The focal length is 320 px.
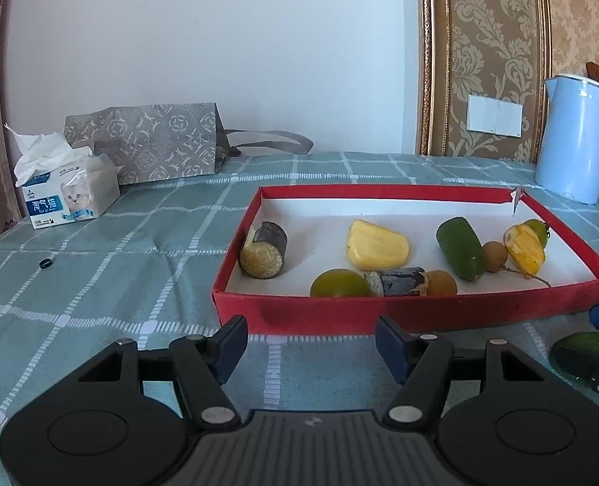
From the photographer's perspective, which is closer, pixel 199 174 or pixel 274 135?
pixel 199 174

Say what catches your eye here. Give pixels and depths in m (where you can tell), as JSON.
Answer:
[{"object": "teal checked cloth", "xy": [101, 259], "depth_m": 0.279}, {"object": "white floor", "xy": [425, 250], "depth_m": 0.273}, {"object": "tissue pack", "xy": [67, 191], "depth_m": 0.343}, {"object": "grey patterned paper bag", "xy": [153, 143], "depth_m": 0.463}, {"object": "pale yellow chunk", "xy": [375, 246], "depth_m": 0.243}, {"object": "light blue electric kettle", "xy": [580, 140]}]

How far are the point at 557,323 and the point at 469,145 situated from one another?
628mm

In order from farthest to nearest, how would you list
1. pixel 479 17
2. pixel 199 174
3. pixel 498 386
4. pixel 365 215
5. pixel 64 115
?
1. pixel 64 115
2. pixel 479 17
3. pixel 199 174
4. pixel 365 215
5. pixel 498 386

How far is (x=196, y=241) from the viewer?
30.6 cm

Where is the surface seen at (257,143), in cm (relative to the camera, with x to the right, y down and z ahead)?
(-8.3, -19.4, 59.8)

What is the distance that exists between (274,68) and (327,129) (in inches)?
7.94

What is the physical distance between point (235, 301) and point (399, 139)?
28.43 inches

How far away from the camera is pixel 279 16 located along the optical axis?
0.622 meters

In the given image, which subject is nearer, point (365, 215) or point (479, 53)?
point (365, 215)

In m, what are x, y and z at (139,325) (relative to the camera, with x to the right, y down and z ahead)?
(-0.113, 0.058, 0.200)

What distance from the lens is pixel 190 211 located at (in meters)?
0.376

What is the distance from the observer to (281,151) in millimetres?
609

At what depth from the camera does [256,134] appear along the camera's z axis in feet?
1.921

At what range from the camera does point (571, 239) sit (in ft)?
0.754

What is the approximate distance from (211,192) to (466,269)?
33.9cm

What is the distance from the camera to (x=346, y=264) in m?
0.260

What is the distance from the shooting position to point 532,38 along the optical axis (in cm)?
53.7
